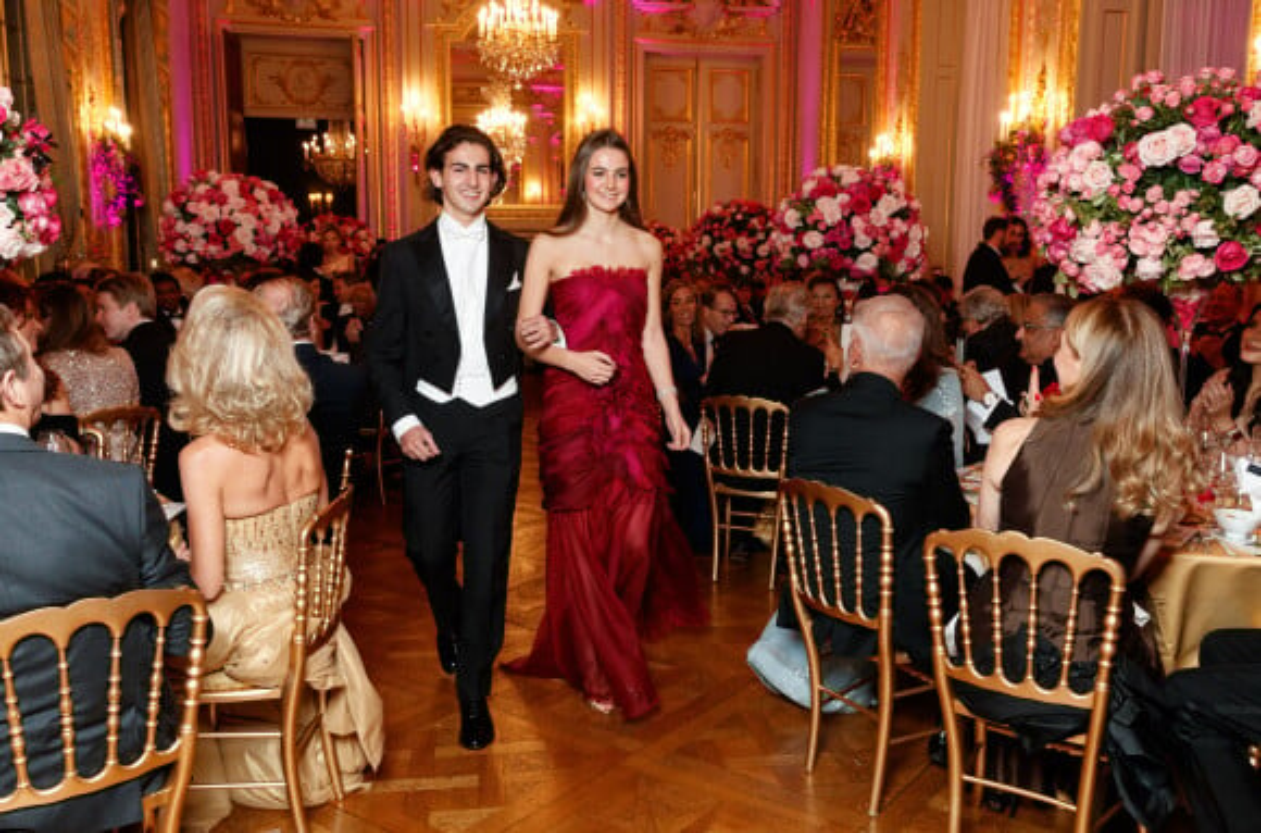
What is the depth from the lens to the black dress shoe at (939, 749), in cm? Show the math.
Edges: (940, 730), (943, 769)
Physical size across the line of sight ≈ 11.8 cm
Size in pixels = √((943 − 940)² + (769 − 730)²) = 39 px
Focal length ≈ 1080 px
Depth = focal length × physical size / size in pixels = 1080 × 11.8 / 39 = 326.8 cm
